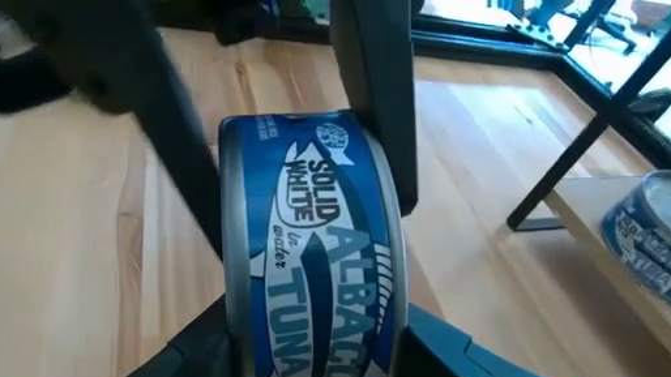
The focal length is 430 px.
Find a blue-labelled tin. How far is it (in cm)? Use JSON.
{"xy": [315, 269], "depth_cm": 7.8}
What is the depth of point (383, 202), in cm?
8.0
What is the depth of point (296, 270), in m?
0.078
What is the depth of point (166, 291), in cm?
23.1
